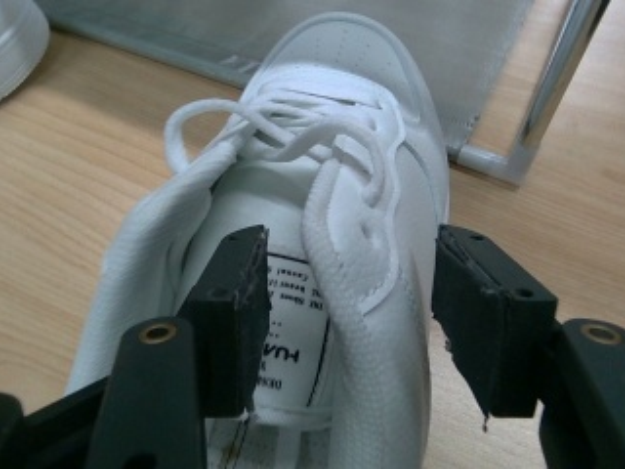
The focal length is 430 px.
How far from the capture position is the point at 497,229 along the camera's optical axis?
8.34 inches

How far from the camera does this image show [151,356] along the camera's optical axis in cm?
6.2

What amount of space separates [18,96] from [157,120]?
0.105 metres

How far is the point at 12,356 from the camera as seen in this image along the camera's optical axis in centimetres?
18.9

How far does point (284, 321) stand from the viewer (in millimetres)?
101

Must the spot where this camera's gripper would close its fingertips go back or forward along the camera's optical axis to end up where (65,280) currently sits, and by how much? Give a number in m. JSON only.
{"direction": "forward", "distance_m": 0.096}

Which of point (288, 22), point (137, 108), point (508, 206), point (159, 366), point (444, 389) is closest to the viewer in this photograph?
point (159, 366)

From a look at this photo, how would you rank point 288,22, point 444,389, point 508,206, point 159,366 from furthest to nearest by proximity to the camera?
1. point 288,22
2. point 508,206
3. point 444,389
4. point 159,366

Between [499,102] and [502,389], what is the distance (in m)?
0.227

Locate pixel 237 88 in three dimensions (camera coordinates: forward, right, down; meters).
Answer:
(0.277, -0.049, -0.095)

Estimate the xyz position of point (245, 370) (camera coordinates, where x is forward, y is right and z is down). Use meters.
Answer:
(0.074, -0.012, 0.024)

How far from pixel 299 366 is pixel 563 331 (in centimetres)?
5.5

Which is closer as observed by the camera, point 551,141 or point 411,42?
point 551,141

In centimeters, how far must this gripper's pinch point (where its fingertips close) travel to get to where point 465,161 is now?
14.7

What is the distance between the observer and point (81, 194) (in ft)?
0.776

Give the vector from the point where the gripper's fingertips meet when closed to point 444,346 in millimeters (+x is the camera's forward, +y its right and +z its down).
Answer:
(70, 47, 40)

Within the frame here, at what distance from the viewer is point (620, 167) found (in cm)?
22.9

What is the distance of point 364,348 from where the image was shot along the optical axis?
79 mm

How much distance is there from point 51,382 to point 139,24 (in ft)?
0.857

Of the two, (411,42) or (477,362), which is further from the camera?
(411,42)

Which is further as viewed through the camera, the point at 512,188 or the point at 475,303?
the point at 512,188

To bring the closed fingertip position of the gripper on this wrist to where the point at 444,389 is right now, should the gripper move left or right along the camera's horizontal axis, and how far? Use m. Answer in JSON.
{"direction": "right", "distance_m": 0.044}

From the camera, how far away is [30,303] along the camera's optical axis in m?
0.202

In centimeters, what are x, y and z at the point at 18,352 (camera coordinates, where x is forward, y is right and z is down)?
(19.0, -13.2, 5.3)

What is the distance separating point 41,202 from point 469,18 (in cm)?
30.4

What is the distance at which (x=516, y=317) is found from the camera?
0.070m

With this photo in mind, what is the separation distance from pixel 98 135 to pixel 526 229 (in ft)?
0.822
